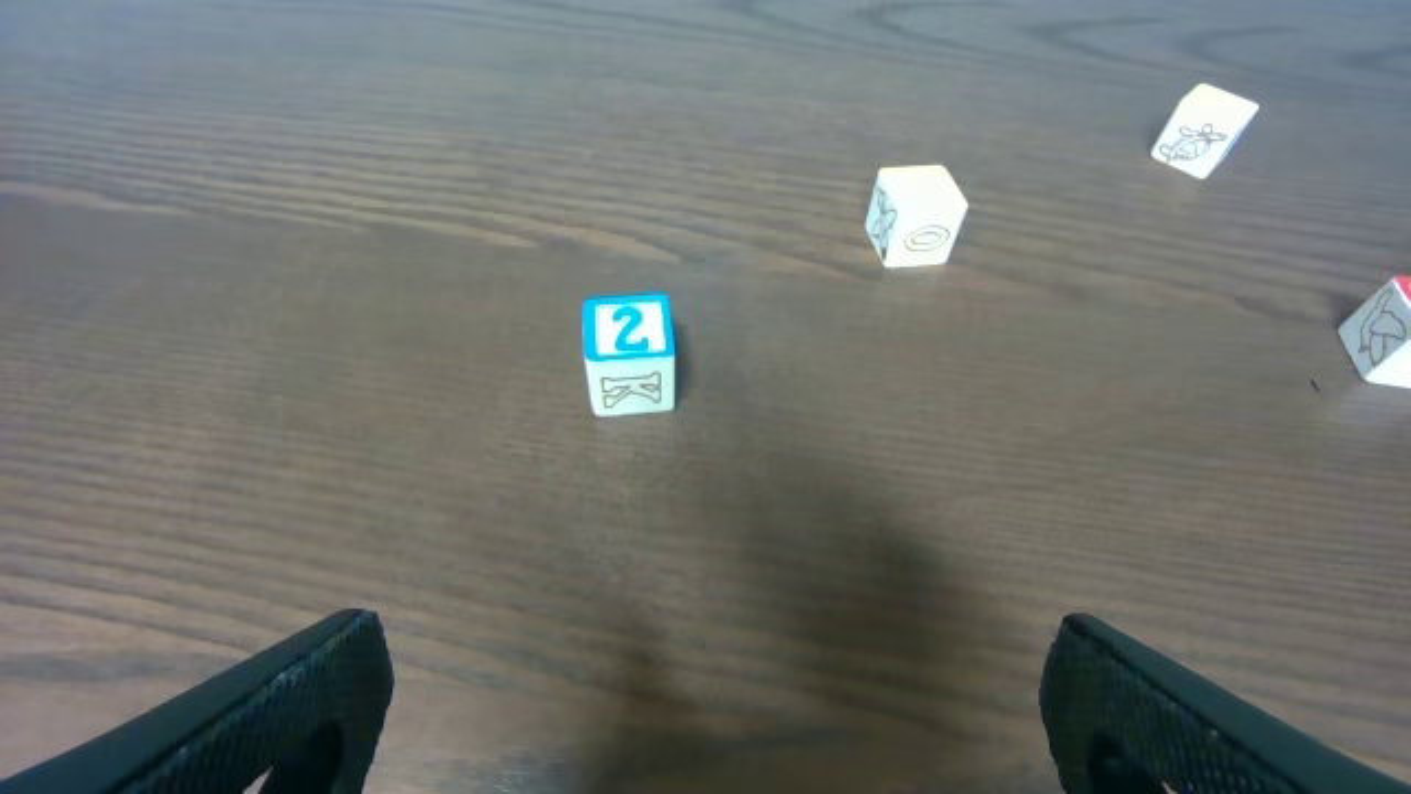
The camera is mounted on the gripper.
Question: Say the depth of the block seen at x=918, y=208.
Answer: ~29.0 cm

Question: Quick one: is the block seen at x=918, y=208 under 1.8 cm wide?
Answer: nope

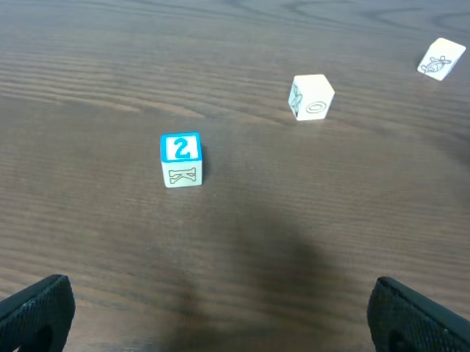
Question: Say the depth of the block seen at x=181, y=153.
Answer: ~23.7 cm

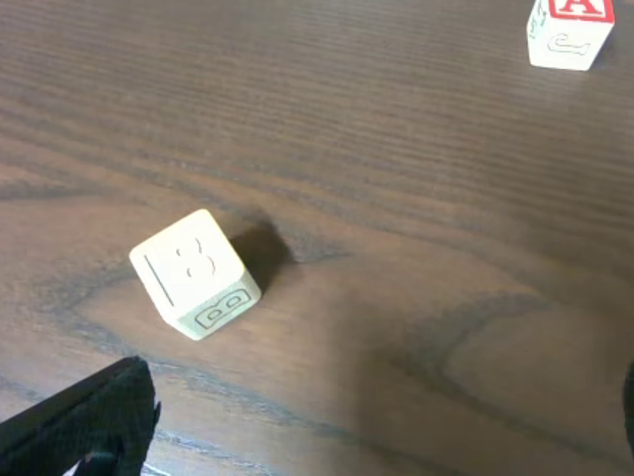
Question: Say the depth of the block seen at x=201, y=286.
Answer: ~15.8 cm

